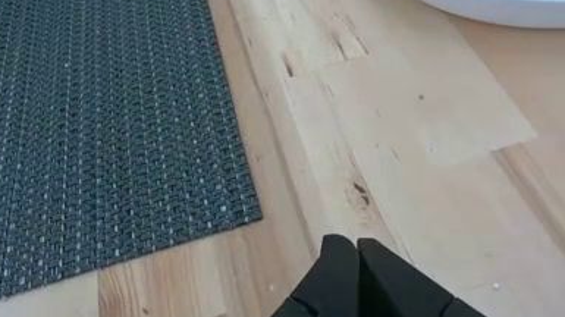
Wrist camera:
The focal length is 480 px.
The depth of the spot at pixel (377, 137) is 19.1 centimetres.
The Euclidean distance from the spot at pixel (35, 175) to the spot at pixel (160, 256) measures 7.5 centimetres.
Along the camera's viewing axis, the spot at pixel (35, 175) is 20.9 centimetres out.
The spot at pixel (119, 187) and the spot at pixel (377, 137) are 10.6 centimetres apart.
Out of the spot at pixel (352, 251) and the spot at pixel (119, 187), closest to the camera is the spot at pixel (352, 251).
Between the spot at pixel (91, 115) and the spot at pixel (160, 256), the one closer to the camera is the spot at pixel (160, 256).
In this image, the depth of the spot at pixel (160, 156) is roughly 20.4 centimetres.
